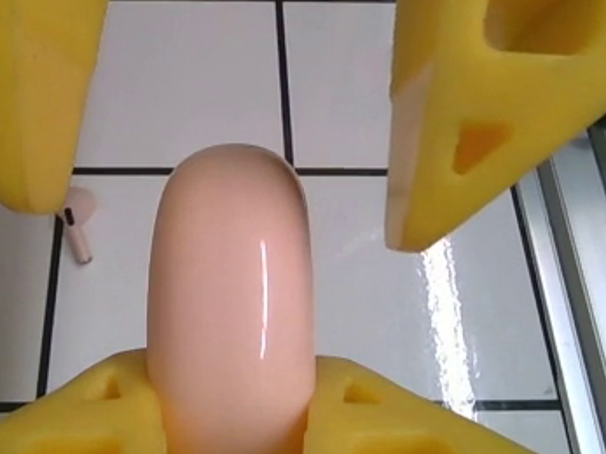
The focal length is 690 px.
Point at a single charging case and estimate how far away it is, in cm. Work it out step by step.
Location: (227, 318)
Opposite edges: (147, 329), (313, 329)
Size in the image = 313 - 147 = 166 px
Actual size ≈ 1.9 cm
Distance from the camera = focal length × actual size / size in the image = 690 × 1.9 / 166 = 7.9 cm
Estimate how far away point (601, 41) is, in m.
0.064
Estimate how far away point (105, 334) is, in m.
0.273
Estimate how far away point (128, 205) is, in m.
0.300
